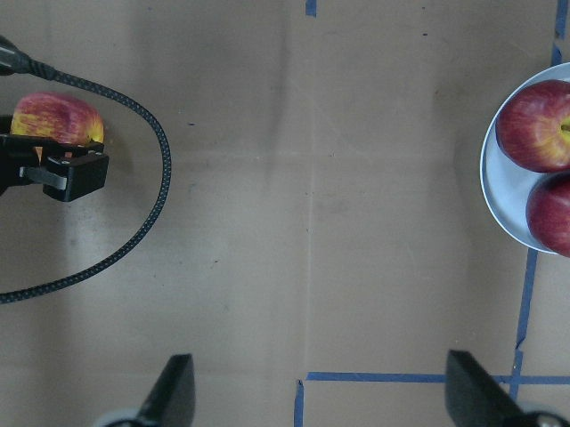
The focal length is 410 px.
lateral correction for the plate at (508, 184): Right
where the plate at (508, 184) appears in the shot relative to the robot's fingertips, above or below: Above
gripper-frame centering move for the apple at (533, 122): Right 7.5 inches, up 4.6 inches
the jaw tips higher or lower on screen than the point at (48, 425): Higher
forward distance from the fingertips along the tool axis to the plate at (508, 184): 10.0 inches
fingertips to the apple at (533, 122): 11.5 inches
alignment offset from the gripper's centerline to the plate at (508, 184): Right 8.1 inches, up 2.5 inches
